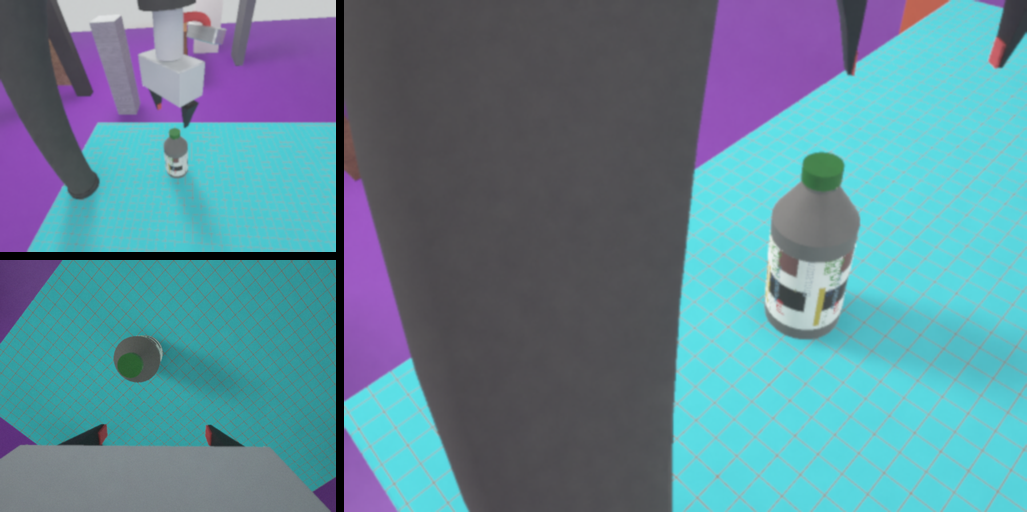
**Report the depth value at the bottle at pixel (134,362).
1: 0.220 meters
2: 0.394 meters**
1: 0.220 meters

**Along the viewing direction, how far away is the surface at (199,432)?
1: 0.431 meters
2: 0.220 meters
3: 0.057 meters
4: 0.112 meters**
1: 0.431 meters

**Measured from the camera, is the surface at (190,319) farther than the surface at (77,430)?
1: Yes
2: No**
2: No

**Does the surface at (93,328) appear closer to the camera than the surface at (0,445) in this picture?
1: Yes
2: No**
1: Yes

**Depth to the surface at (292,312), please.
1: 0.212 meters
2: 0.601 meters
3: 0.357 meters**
3: 0.357 meters

